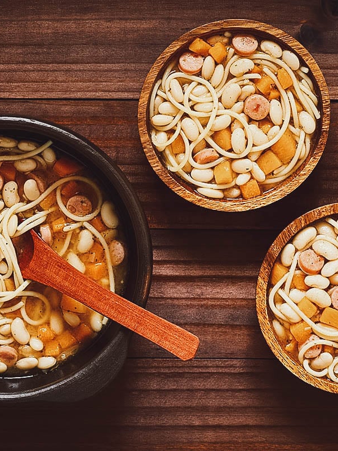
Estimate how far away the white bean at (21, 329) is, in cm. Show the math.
Edges: (13, 319), (25, 344)
Real size across the view ≈ 2.1 cm
Size in pixels = √((25 - 13)² + (344 - 319)²) = 28 px
Focal length ≈ 1010 px
Depth = focal length × real size / size in pixels = 1010 × 2.1 / 28 = 75.8 cm
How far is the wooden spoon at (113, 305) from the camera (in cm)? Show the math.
Edges: (13, 242), (192, 359)
Real size across the view ≈ 15.8 cm
Size in pixels = √((192 - 13)² + (359 - 242)²) = 214 px
Depth = focal length × real size / size in pixels = 1010 × 15.8 / 214 = 74.6 cm
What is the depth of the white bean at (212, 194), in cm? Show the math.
Edges: (196, 191), (224, 195)
Real size across the view ≈ 2.2 cm
Size in pixels = √((224 - 196)² + (195 - 191)²) = 28 px
Depth = focal length × real size / size in pixels = 1010 × 2.2 / 28 = 79.4 cm
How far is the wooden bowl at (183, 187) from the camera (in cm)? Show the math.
Edges: (136, 115), (330, 115)
Real size across the view ≈ 15.1 cm
Size in pixels = 330 - 136 = 194 px
Depth = focal length × real size / size in pixels = 1010 × 15.1 / 194 = 78.6 cm
